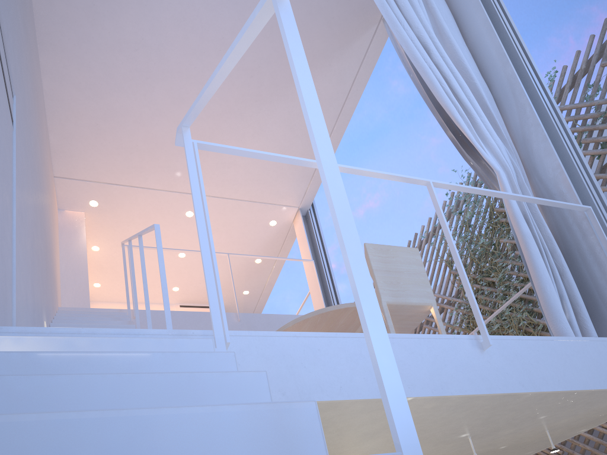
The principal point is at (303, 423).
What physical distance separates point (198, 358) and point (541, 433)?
1.40m

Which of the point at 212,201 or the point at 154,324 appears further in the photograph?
the point at 212,201

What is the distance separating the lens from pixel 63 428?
370 mm

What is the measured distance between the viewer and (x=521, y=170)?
1.86m

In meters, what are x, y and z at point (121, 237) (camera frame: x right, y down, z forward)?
(-1.41, -1.45, 3.79)

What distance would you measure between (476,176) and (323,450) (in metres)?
4.81

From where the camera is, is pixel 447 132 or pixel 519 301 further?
pixel 519 301

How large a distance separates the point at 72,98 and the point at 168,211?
3.17 ft

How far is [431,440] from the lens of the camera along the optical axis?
4.83 ft

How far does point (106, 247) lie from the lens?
12.6ft

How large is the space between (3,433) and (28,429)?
16 millimetres

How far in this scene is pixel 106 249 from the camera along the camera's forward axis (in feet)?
12.7

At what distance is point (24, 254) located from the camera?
1479mm

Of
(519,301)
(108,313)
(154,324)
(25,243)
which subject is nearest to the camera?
(25,243)

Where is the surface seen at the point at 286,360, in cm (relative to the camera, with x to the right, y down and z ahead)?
(-3, -13, 101)

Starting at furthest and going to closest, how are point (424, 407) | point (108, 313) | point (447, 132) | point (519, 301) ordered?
point (519, 301) → point (108, 313) → point (447, 132) → point (424, 407)

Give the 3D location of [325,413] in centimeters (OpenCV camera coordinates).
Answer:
(5, -2, 107)

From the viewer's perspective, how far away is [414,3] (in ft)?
6.69

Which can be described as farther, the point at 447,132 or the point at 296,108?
the point at 296,108

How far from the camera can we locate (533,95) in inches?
75.2

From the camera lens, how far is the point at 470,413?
1294 millimetres

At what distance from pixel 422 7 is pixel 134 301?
72.3 inches

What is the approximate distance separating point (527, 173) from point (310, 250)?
2.08 meters
